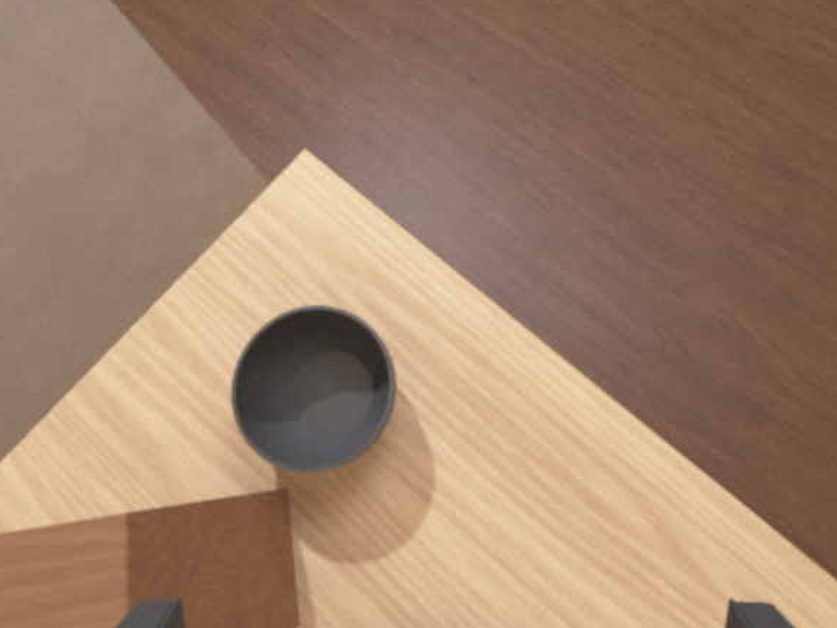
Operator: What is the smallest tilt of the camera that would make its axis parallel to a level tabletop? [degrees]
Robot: 75°
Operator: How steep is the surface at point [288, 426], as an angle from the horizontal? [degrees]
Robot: 44°
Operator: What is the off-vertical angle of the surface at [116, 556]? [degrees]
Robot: 89°
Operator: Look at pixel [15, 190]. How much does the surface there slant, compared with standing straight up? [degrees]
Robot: 0°
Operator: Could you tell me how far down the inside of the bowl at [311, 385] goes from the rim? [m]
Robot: 0.041 m
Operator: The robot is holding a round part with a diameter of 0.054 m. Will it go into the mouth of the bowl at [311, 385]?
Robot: yes
